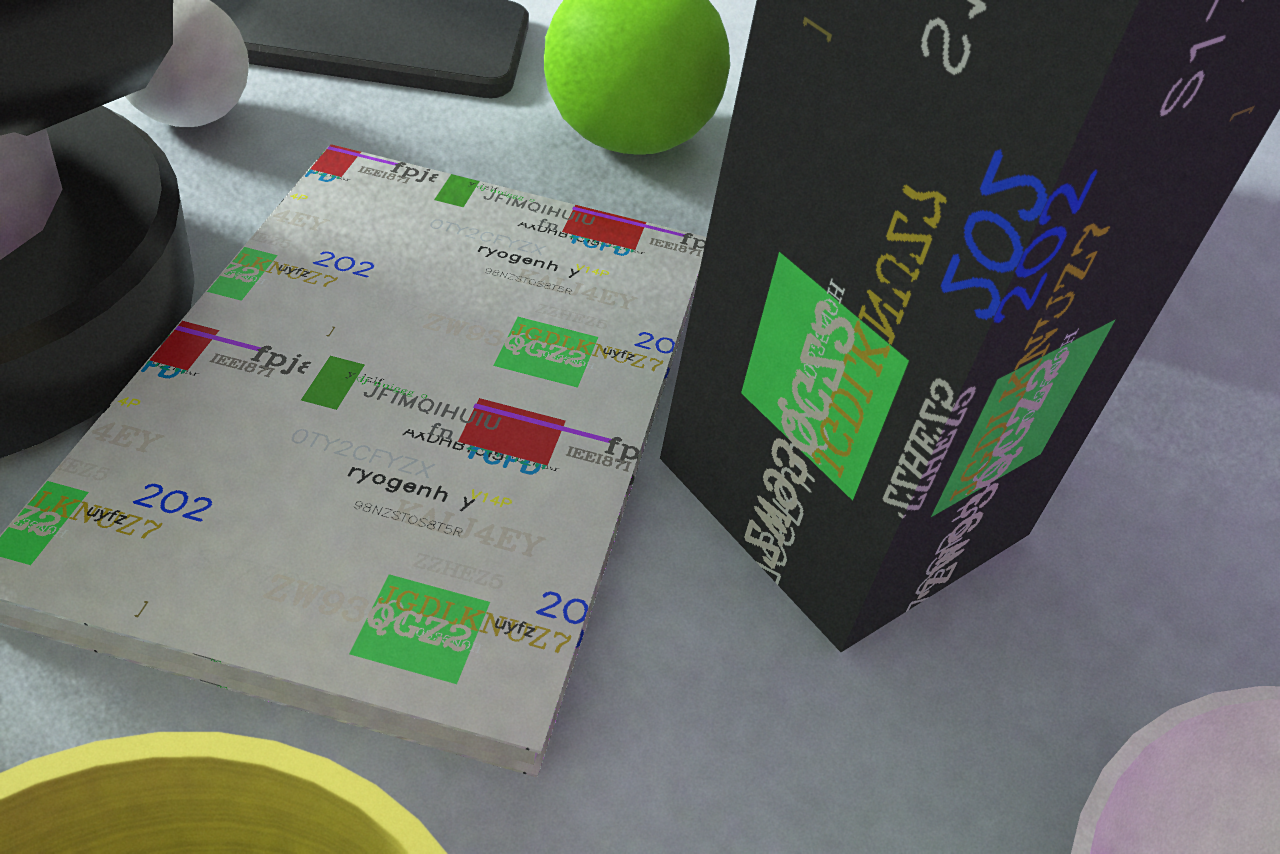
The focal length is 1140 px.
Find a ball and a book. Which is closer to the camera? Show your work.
Ball: pixel (196, 68), depth ≈ 35.7 cm
Book: pixel (373, 460), depth ≈ 27.6 cm
Comparison: 27.6 < 35.7
Closer to the camera: book
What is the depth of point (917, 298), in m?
0.207
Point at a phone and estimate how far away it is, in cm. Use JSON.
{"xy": [389, 40], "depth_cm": 42.6}
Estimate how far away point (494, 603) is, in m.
0.252
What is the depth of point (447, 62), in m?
0.420
